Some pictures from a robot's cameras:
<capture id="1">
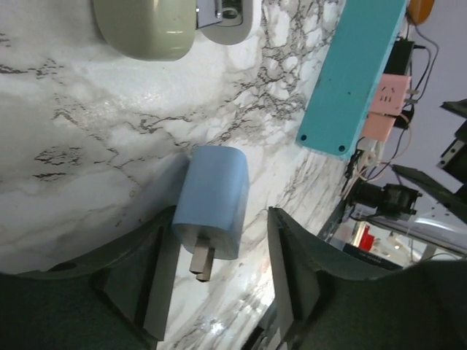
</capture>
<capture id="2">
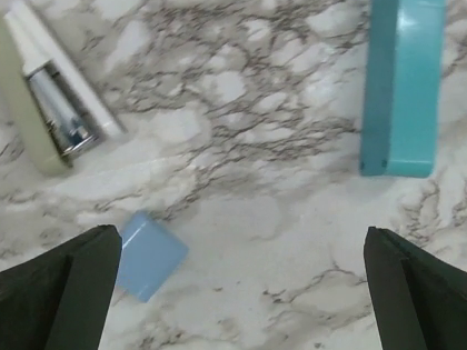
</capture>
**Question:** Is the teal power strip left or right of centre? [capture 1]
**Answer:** Right.

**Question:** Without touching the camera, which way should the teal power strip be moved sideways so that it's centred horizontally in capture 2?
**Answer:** Left.

